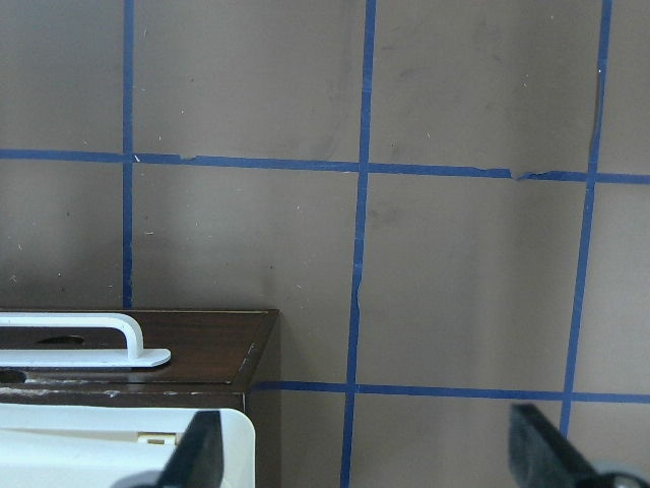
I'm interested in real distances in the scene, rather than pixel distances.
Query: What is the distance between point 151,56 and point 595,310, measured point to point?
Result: 21.1 inches
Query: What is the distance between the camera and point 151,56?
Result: 18.8 inches
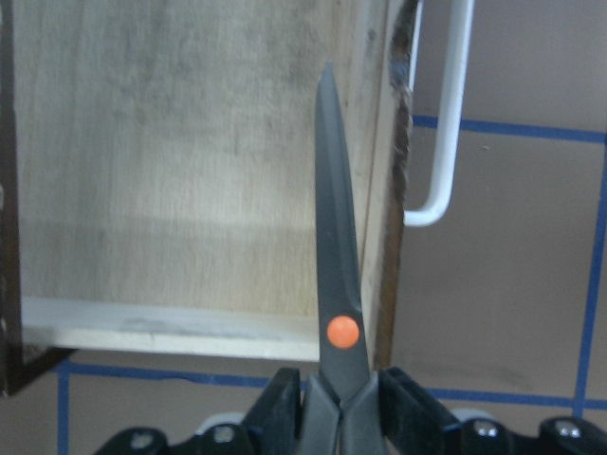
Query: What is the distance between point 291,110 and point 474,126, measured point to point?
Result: 7.8 inches
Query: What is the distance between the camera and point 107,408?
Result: 16.0 inches
